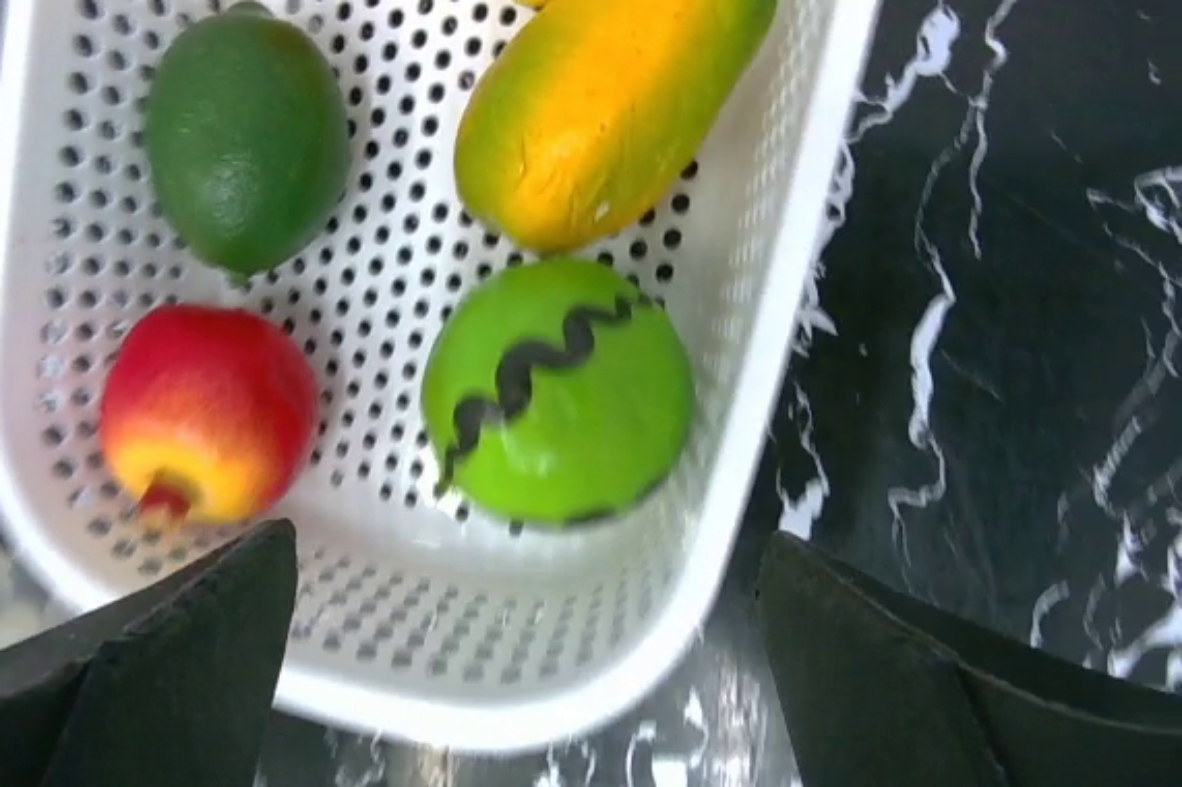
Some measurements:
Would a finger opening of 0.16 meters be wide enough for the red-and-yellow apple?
yes
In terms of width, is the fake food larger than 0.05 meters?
yes
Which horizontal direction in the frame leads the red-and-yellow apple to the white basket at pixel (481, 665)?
right
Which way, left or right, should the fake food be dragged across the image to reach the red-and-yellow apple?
left
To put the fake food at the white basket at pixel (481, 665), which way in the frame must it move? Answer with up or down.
down
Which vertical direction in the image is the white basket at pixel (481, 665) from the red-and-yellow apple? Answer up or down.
down
